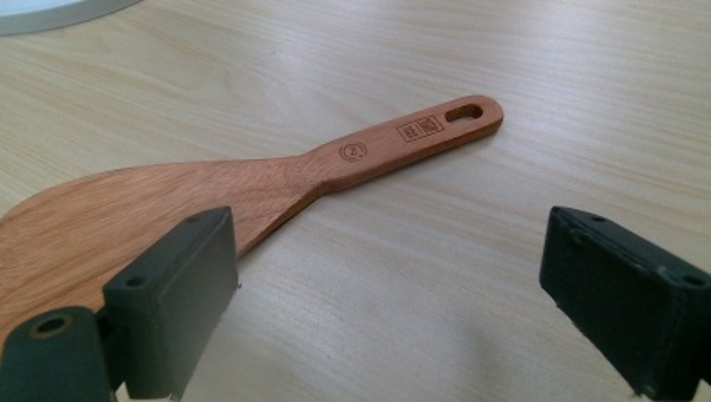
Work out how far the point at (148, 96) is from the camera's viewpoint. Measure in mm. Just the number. 194
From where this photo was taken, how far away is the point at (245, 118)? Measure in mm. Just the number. 183
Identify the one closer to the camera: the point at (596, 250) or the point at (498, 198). point at (596, 250)
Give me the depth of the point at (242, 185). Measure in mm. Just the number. 152
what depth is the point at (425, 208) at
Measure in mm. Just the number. 150
